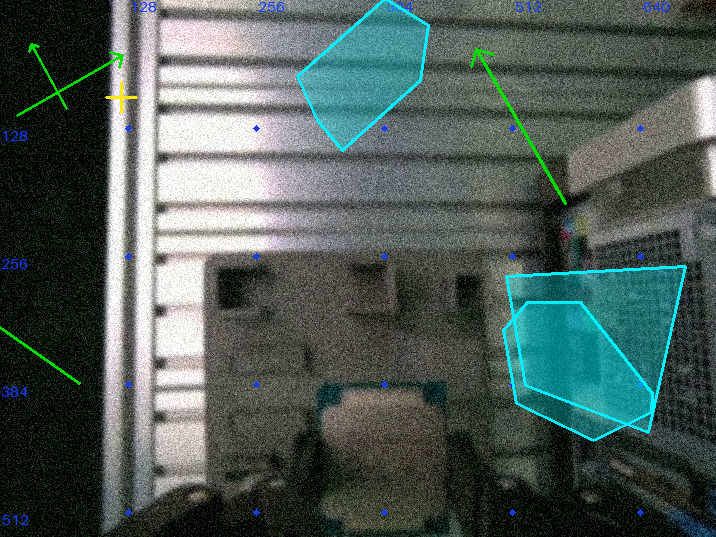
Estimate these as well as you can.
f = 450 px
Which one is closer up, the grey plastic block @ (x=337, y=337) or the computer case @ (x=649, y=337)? The computer case
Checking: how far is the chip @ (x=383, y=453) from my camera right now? 0.147 metres
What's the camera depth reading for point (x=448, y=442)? 0.150 metres
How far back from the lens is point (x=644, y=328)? 0.263 metres
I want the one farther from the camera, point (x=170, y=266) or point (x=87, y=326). Point (x=87, y=326)
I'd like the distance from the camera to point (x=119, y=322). 0.332 metres
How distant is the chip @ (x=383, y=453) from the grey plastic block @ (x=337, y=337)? 0.195 metres
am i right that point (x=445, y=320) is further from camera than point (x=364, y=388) Yes
